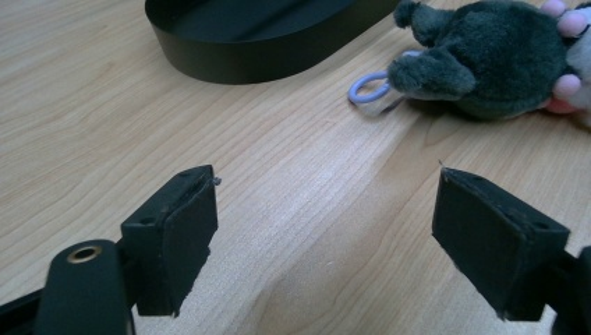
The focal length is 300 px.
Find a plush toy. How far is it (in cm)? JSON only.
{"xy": [489, 66], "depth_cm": 14.2}
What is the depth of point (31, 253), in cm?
14.0
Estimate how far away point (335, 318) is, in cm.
11.6
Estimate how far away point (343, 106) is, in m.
0.19
